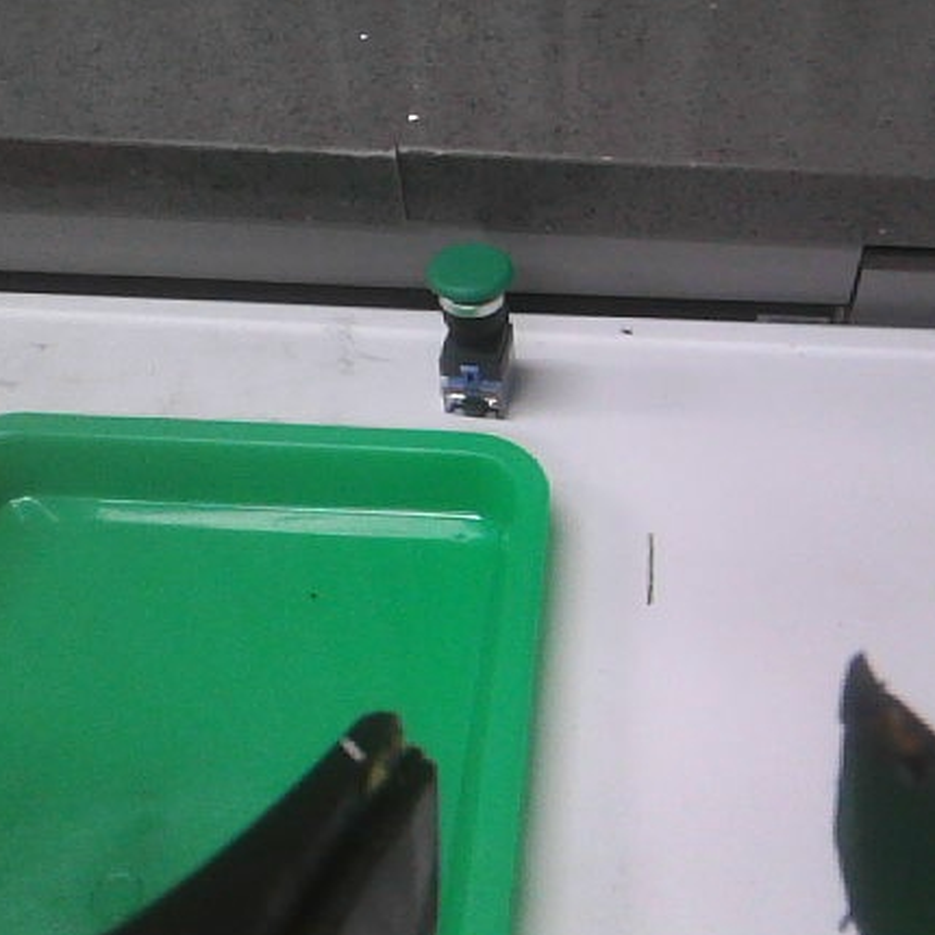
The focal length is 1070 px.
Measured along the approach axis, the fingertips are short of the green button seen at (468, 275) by 37.1 cm.
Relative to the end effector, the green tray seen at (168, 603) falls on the left.
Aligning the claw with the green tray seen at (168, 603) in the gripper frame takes 18.2 cm to the left and 12.3 cm down.
